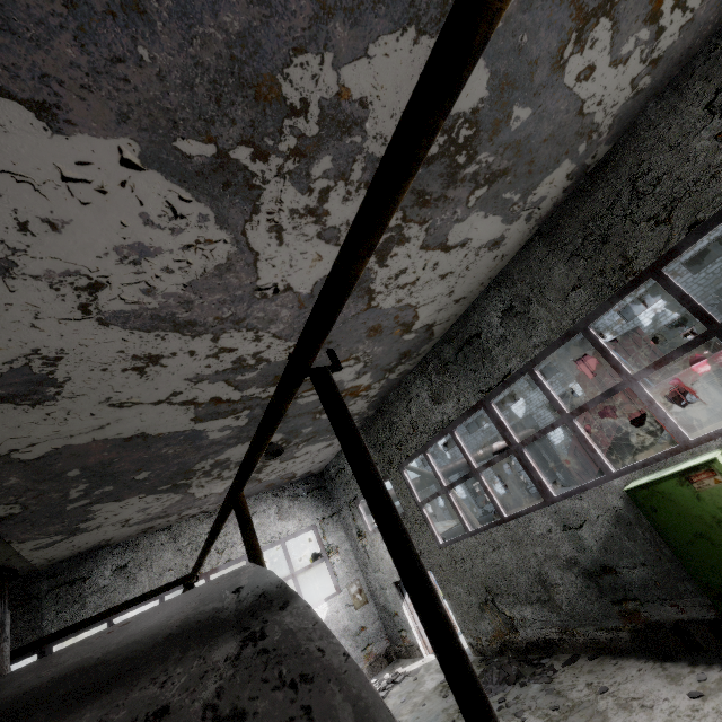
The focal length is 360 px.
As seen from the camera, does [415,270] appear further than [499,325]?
No

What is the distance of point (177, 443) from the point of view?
7.48 m

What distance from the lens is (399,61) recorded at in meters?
3.28

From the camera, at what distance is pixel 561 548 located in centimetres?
720

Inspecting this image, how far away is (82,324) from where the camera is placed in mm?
4086

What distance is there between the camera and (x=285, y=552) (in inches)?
512

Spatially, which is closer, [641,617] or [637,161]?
[637,161]

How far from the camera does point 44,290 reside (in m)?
3.57

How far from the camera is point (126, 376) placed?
5.11 meters

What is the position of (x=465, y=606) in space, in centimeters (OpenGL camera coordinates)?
(275, -646, -951)

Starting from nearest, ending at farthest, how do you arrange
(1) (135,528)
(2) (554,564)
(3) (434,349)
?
1. (2) (554,564)
2. (3) (434,349)
3. (1) (135,528)

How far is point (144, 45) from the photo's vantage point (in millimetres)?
2471

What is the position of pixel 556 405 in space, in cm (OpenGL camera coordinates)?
(377, -86, -695)

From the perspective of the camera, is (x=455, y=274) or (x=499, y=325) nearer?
(x=455, y=274)

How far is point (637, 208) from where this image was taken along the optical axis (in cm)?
552

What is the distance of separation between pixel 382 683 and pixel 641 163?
14004 millimetres

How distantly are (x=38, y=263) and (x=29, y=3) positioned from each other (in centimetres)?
199

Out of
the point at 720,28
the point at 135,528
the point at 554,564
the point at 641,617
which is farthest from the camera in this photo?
the point at 135,528

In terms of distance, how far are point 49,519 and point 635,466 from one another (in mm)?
11508

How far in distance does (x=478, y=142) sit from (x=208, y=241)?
345 cm

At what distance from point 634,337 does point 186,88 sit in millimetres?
15790

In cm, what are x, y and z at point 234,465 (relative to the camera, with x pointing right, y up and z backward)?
(-352, -289, -1001)

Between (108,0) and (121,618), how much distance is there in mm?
16837
